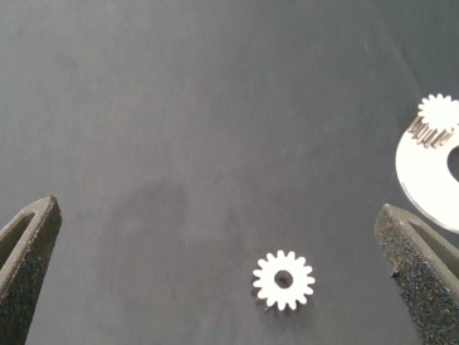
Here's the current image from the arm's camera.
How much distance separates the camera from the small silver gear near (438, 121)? It's 0.381 m away.
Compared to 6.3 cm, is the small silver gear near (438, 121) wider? no
